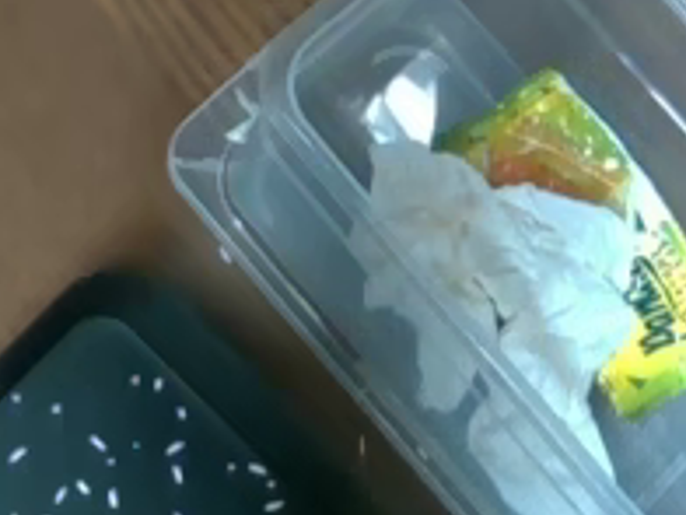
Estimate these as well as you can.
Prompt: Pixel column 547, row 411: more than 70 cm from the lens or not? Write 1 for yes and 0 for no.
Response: 0

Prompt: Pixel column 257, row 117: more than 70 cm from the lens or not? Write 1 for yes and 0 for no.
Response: 0

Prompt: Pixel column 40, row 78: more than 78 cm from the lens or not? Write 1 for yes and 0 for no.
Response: 0

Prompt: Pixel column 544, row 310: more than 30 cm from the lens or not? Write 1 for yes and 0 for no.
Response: 1

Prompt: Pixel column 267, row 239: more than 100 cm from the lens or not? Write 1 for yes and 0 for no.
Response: 0

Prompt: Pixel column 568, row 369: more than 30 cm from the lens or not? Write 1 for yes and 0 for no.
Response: 1

